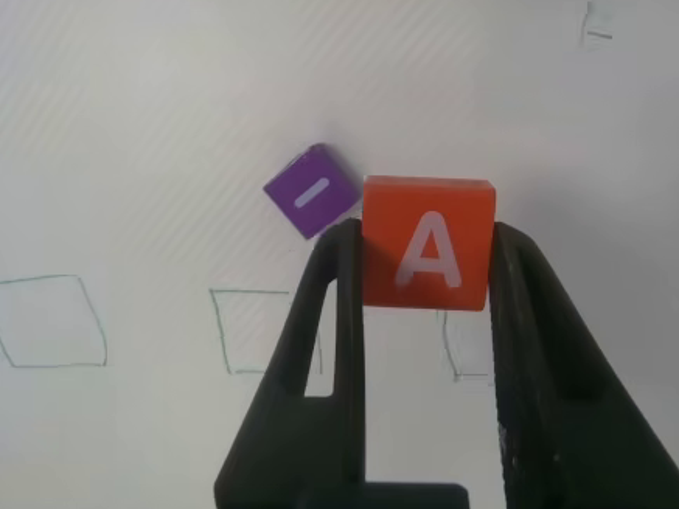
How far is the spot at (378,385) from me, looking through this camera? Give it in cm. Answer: Approx. 25.3cm
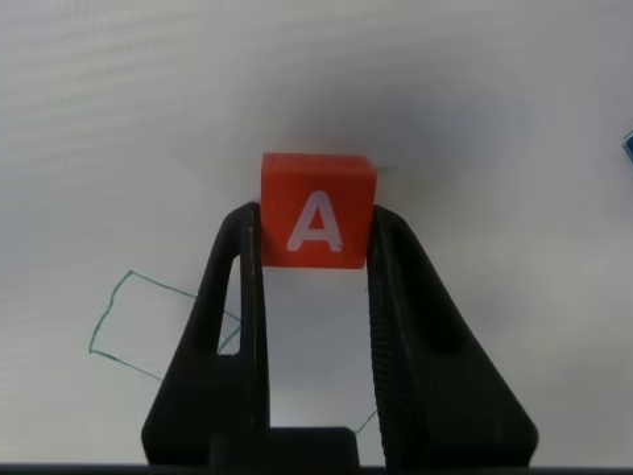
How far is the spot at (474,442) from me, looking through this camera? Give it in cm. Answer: Approx. 6.6cm
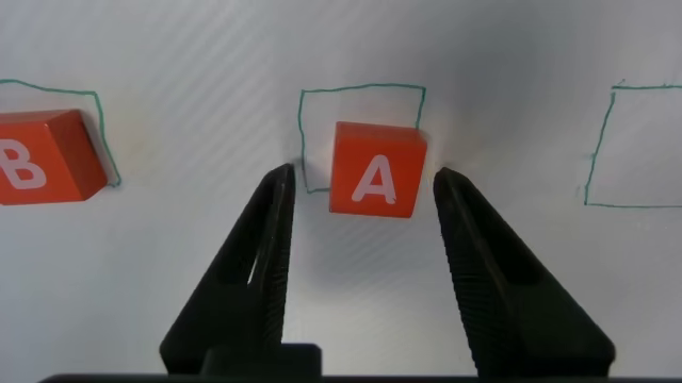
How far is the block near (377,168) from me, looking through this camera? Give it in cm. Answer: Approx. 10.7cm
